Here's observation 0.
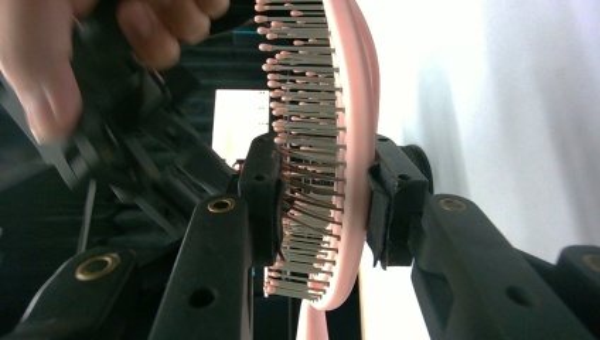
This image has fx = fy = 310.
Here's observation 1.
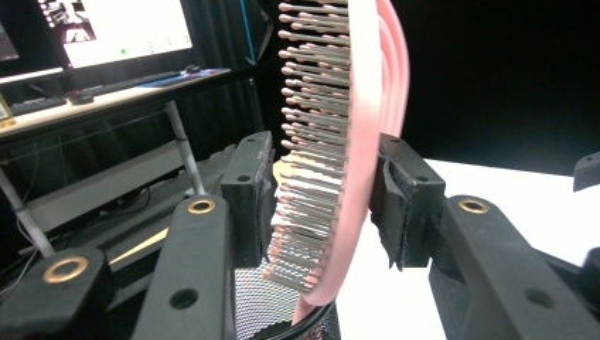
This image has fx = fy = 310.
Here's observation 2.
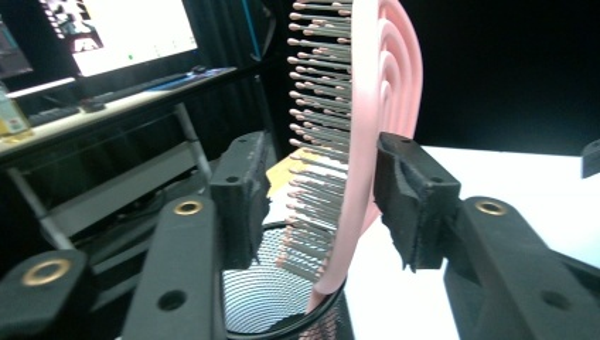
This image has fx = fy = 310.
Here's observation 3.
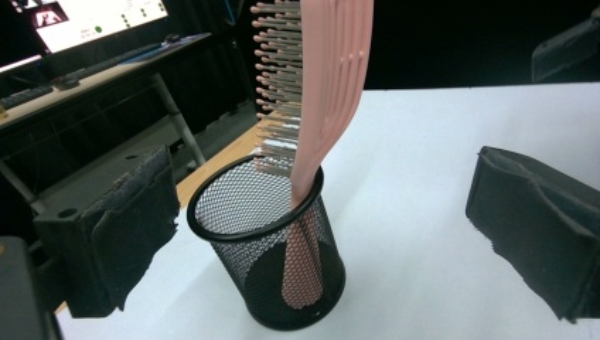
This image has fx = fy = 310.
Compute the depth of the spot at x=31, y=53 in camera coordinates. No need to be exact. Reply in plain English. Depth: 120 centimeters.
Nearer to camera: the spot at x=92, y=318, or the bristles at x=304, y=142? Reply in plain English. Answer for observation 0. The spot at x=92, y=318 is closest.
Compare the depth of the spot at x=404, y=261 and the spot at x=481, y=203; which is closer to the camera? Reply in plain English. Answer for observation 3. The spot at x=481, y=203.
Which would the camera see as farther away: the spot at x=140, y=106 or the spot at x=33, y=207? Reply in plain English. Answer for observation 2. The spot at x=33, y=207 is further.
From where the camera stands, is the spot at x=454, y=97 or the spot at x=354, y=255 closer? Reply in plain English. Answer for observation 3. The spot at x=354, y=255 is the nearer one.
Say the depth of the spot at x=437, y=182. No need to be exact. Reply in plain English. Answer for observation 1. Its depth is about 8 centimeters.
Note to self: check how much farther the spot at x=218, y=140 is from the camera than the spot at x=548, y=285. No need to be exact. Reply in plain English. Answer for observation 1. Close to 217 centimeters.
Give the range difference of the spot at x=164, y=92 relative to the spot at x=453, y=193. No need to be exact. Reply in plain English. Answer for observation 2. 108 centimeters.
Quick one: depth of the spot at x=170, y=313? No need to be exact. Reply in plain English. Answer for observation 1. 5 centimeters, roughly.
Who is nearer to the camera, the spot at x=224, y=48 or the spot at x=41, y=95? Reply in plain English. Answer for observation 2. The spot at x=41, y=95, I think.
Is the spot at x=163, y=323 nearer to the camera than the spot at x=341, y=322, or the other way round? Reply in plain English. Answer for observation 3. The spot at x=341, y=322.
